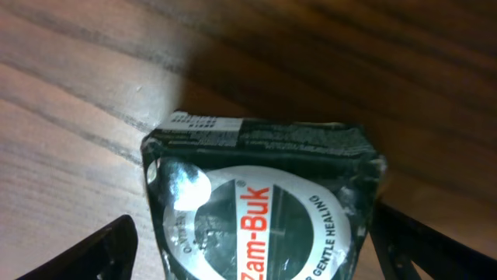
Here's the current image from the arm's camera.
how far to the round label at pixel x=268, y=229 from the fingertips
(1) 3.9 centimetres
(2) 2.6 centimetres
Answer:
(2)
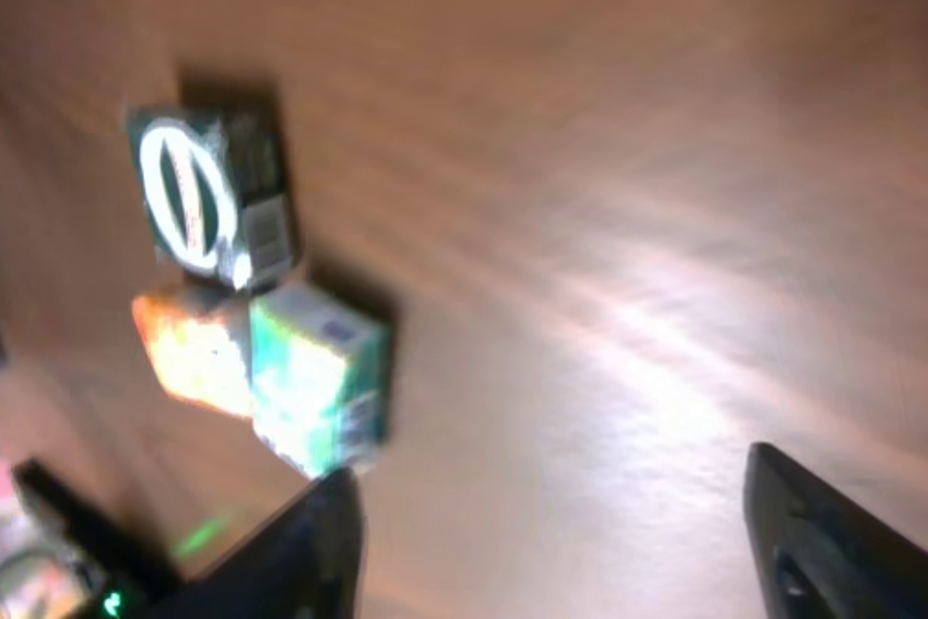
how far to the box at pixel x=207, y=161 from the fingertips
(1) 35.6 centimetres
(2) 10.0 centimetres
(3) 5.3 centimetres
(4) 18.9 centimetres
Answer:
(4)
